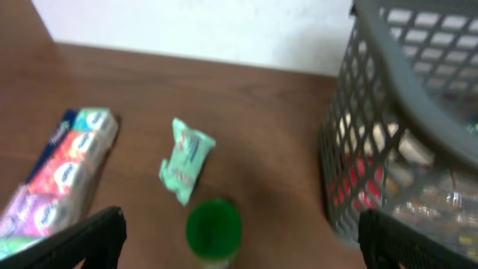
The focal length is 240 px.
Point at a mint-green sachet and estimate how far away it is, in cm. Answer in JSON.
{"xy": [180, 170], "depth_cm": 37.1}
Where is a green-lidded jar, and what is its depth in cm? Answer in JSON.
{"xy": [214, 225], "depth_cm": 28.3}
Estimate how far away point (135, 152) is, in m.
0.439
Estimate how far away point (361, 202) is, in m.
0.259
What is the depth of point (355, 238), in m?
0.312
